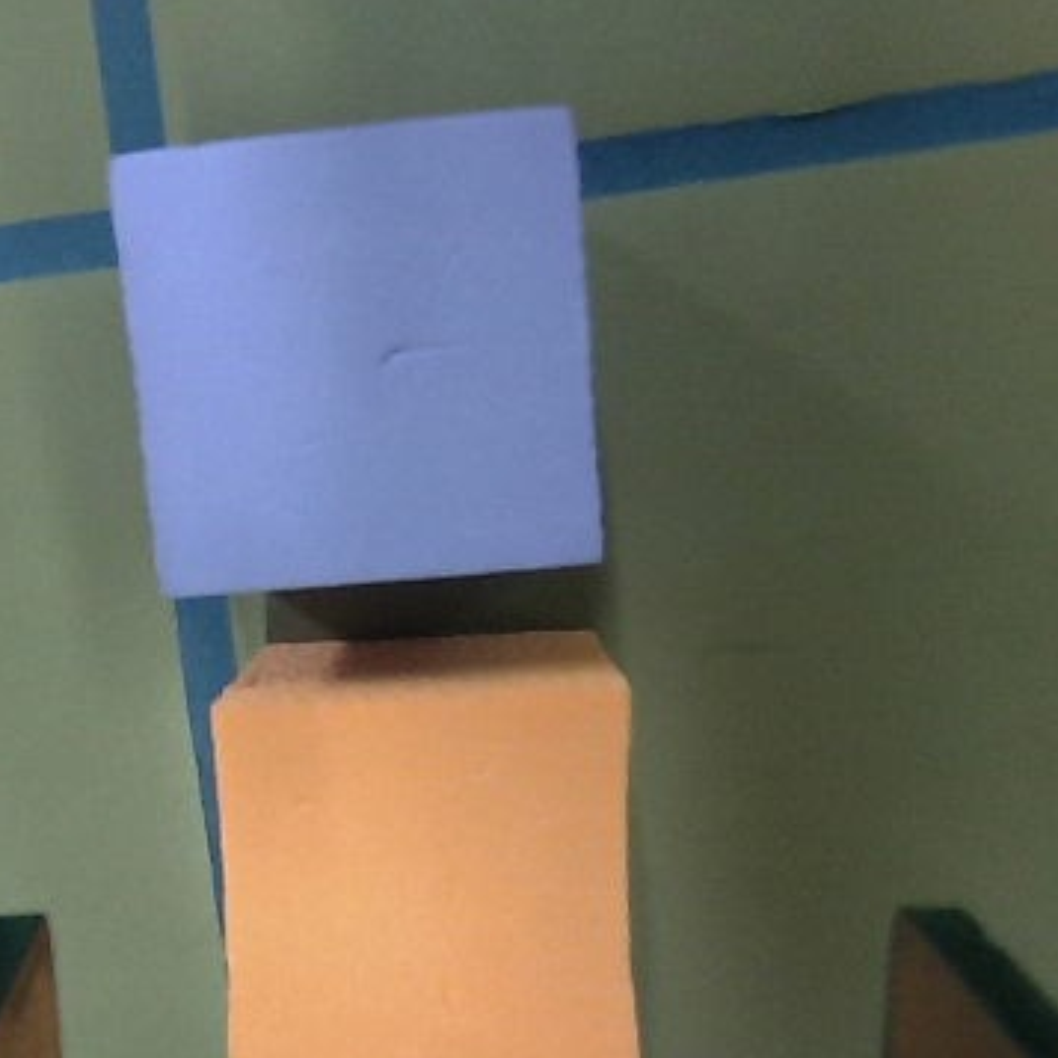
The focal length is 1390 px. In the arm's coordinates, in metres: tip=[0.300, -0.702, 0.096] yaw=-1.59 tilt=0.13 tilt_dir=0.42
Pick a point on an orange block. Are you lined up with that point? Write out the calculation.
Orange block: at (422, 789)
Spot straight below the gripper: (472, 863)
Error right in the picture ≈ -0.007 m
Error up in the picture ≈ 0.011 m
Picture right, in the arm's axes = (cos(yaw), sin(yaw)) = (cos(-1.59), sin(-1.59)) = (-0.019, -1.000)
Picture up, in the arm's axes = (-sin(yaw), cos(yaw)) = (1.000, -0.019)
Move = error right × picture right + error up × picture up = -0.007 × (-0.019, -1.000) + 0.011 × (1.000, -0.019) = (0.011, 0.007) m
Target = tip + move = (0.300, -0.702) + (0.011, 0.007) = (0.311, -0.695) m
Length of the move = √(0.011² + 0.007²) = 0.013 m
Lined up (within 0.02 m)? 0.013 < 0.02, so yes
